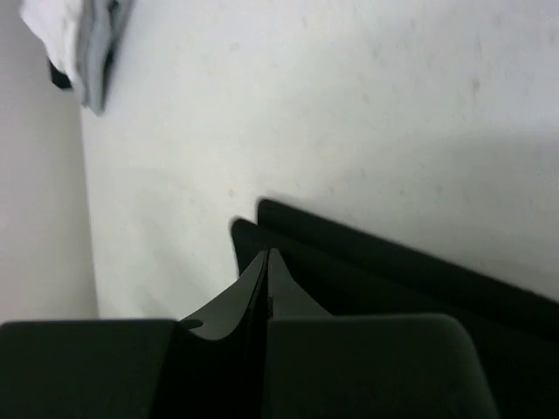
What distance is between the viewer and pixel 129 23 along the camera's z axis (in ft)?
1.04

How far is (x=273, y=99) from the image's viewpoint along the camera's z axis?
0.18 metres

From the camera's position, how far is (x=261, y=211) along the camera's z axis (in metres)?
0.19

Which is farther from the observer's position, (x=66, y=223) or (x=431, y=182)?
(x=66, y=223)

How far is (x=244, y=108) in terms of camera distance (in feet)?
0.66

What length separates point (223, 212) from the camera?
0.23m

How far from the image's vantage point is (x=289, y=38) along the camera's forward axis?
0.545 feet

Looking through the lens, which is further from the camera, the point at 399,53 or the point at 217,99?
the point at 217,99

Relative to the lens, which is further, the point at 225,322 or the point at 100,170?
the point at 100,170

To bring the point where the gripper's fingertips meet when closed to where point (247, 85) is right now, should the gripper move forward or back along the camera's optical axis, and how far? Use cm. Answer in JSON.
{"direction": "forward", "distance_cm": 4.5}

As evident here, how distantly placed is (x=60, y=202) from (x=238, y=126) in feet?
1.56

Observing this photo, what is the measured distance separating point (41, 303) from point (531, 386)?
0.65 m

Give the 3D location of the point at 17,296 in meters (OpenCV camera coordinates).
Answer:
(-0.409, 0.130, 0.525)

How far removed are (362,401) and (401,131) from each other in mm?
116

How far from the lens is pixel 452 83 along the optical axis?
4.43 inches

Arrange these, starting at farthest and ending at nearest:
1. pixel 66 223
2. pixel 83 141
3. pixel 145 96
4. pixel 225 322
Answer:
pixel 66 223 → pixel 83 141 → pixel 145 96 → pixel 225 322

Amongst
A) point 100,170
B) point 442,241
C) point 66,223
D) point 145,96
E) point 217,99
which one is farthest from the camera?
point 66,223

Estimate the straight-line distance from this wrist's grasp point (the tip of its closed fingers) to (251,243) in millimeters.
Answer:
30

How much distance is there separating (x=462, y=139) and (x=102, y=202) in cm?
46.0

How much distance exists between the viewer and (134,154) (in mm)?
346

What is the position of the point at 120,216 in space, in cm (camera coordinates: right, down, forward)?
(-19.3, 0.5, 40.9)

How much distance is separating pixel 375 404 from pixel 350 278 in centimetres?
10.9

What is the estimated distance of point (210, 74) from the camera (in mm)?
223

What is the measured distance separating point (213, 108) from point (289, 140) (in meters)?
0.08

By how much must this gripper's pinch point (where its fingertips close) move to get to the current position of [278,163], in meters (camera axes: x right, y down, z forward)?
(0.003, -0.045, 0.033)

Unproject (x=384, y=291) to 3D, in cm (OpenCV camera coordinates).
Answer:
(3.8, 2.9, 12.5)

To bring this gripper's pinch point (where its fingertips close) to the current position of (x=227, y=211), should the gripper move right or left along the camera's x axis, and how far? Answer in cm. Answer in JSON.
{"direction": "left", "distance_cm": 3.0}
